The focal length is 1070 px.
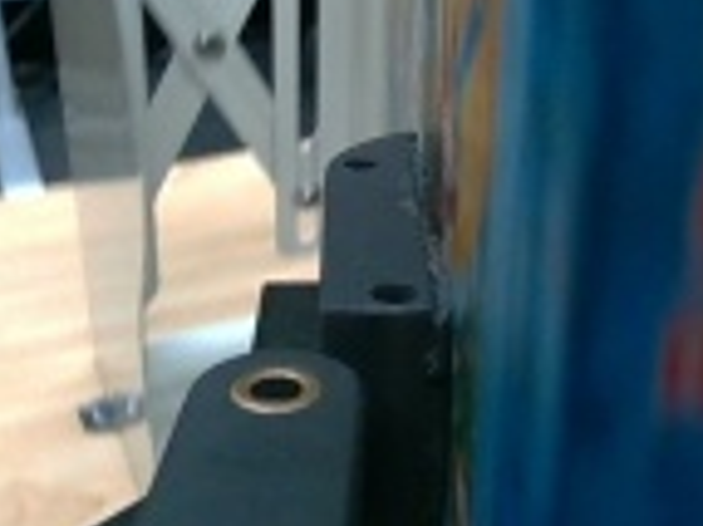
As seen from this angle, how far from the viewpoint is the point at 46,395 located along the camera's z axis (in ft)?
1.069

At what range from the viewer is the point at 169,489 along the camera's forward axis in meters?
0.068

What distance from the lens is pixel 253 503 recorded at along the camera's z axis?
6.7 cm

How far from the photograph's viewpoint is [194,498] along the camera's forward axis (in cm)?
6.7

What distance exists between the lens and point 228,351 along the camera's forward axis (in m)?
0.342

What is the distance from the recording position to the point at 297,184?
0.340m

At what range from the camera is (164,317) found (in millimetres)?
360

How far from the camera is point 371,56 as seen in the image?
31.5cm

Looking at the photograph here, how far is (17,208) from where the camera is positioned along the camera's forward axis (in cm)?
42.3

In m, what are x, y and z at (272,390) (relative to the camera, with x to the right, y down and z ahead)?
(-0.006, 0.010, 0.081)
